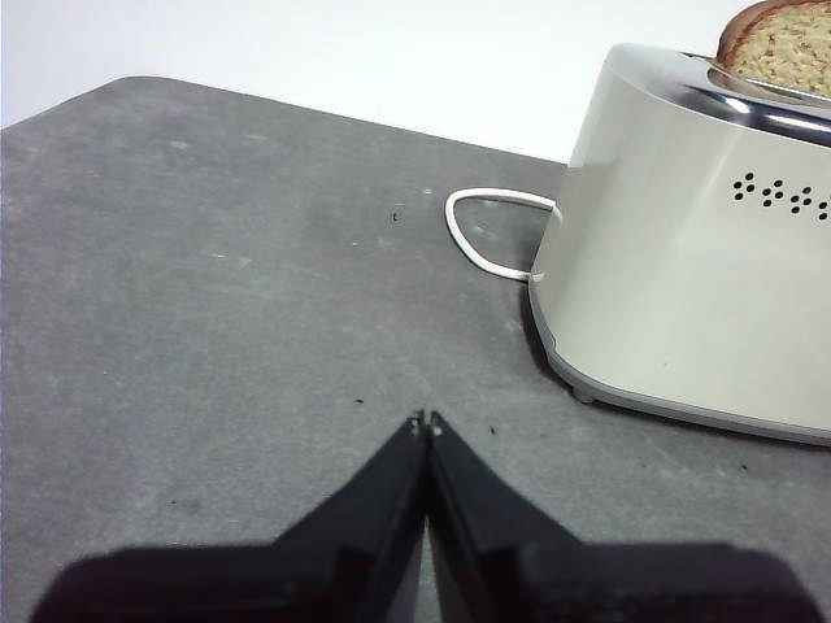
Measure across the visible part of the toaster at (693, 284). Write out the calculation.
Actual size: about 18.1 cm
Opposite edges: (668, 415), (734, 75)
Size in the image = sqrt((734 - 668)^2 + (415 - 75)^2) = 346 px
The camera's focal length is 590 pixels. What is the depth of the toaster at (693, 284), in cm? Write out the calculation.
Distance from the camera = focal length * actual size / size in the image = 590 * 18.1 / 346 = 30.9 cm
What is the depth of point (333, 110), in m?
0.726
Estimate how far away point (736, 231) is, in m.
0.274
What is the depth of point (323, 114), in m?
0.717
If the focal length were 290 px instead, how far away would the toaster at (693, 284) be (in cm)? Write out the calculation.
Distance from the camera = focal length * actual size / size in the image = 290 * 18.1 / 346 = 15.2 cm
